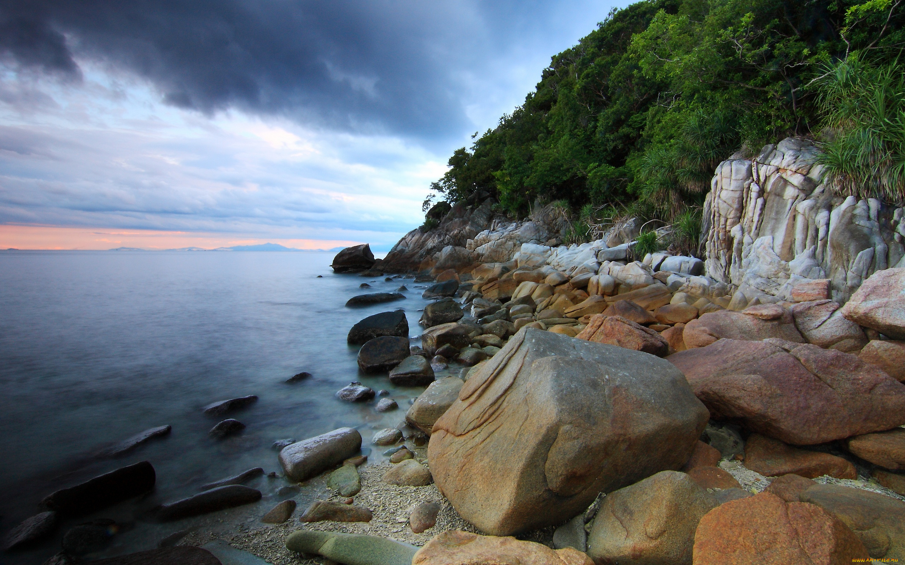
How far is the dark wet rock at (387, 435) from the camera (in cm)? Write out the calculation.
Edge pixels: (372, 440), (402, 433)
True size ≈ 39.6 cm
Size in the image = √((402 − 372)² + (440 − 433)²) = 31 px
Focal length ≈ 380 px
Depth = focal length × true size ÷ size in the image = 380 × 39.6 ÷ 31 = 485.4 cm
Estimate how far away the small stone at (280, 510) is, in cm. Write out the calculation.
Edge pixels: (266, 523), (294, 500)
True size ≈ 32.9 cm
Size in the image = √((294 − 266)² + (523 − 500)²) = 36 px
Depth = focal length × true size ÷ size in the image = 380 × 32.9 ÷ 36 = 347.3 cm
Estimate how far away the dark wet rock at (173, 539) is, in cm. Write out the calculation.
Edge pixels: (158, 546), (192, 529)
True size ≈ 33.3 cm
Size in the image = √((192 − 158)² + (546 − 529)²) = 38 px
Depth = focal length × true size ÷ size in the image = 380 × 33.3 ÷ 38 = 333.0 cm
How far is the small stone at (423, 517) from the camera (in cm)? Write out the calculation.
Edge pixels: (409, 517), (436, 517)
True size ≈ 22.4 cm
Size in the image = 436 − 409 = 27 px
Depth = focal length × true size ÷ size in the image = 380 × 22.4 ÷ 27 = 315.3 cm
